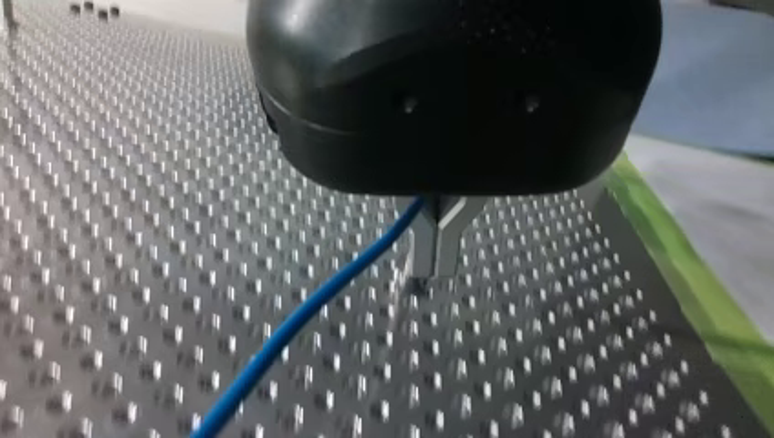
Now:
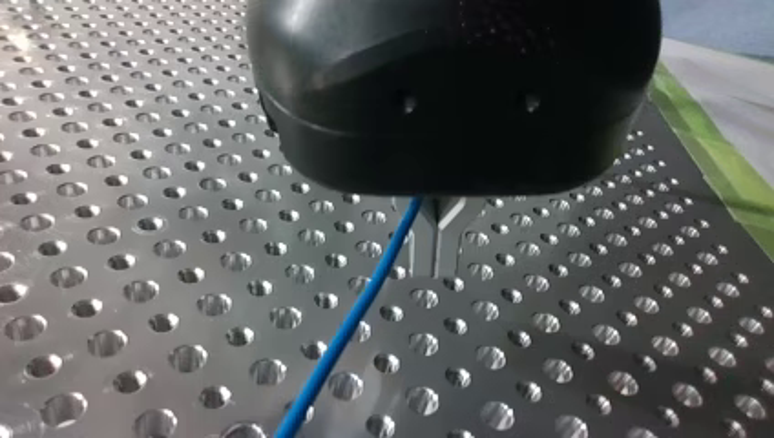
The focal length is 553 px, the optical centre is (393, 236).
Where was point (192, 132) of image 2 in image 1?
[171, 292]
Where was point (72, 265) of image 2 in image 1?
out of view
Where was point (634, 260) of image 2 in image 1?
[618, 425]
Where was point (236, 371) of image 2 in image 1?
out of view
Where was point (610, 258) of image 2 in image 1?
[595, 425]
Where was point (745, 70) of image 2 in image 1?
[715, 168]
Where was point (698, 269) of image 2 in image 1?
[682, 430]
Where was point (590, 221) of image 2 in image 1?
[573, 377]
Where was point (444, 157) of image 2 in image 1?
on the gripper
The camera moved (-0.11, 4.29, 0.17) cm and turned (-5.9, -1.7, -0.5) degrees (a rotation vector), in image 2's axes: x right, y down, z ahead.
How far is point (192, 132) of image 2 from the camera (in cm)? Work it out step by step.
Same point in image 1: (171, 292)
Lens distortion: small
Without the rotation = (171, 292) rotated by (5.9, 1.7, 0.5) degrees = (191, 233)
Disparity in y = 233 − 132 = 101 px
Pixels from centre = 233 − 236 = -3 px
Depth = (focal length × move down − pixels from centre × move ahead) / disparity = (553 × 4.29 − (-3) × 0.17) / 101 = (2372.37 − (-0.51)) / 101 = 2372.88 / 101 = 23.5 cm
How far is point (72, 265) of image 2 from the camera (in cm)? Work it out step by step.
Same point in image 1: out of view, so can't triangulate
Estimated depth ≈ 15.7 cm
